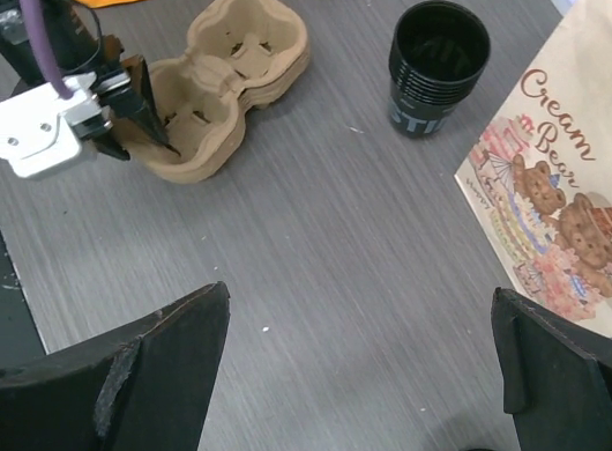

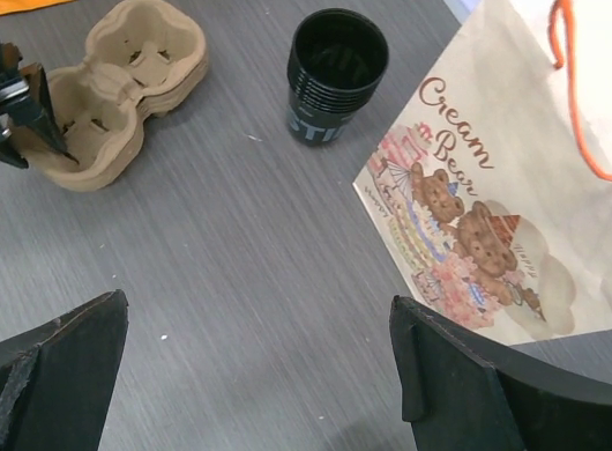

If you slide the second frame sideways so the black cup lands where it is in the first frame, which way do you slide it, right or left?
right
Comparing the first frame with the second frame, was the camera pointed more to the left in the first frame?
yes
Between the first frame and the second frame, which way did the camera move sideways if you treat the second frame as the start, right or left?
left
